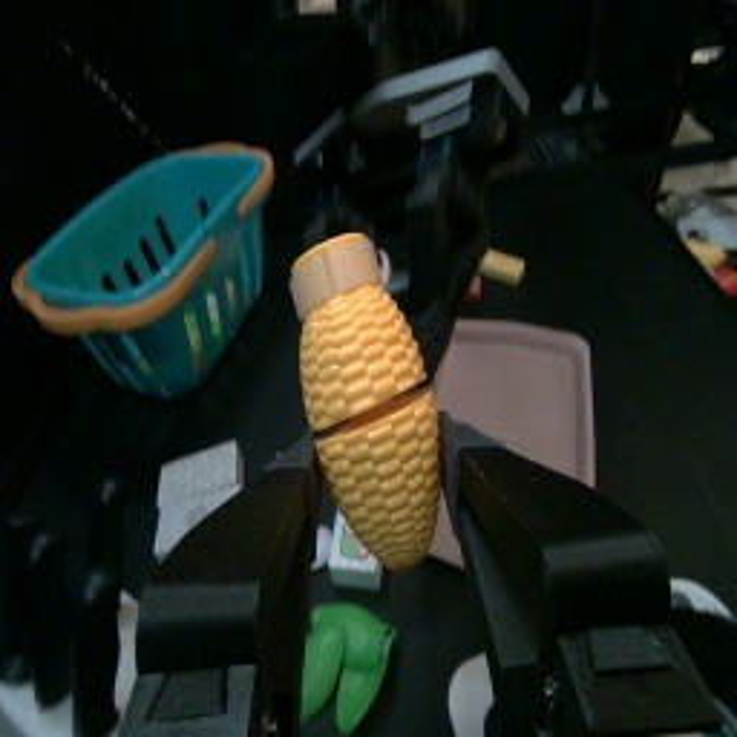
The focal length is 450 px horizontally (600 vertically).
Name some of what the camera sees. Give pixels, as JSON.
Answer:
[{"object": "corn", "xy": [369, 404]}]

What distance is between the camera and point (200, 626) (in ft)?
0.23

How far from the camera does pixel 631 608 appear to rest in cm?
7.2

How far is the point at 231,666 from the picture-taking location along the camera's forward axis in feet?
0.23

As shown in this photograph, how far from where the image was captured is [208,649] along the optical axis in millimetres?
69

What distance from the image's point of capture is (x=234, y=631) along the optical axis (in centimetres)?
6.9

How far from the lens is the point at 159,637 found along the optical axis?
0.07m
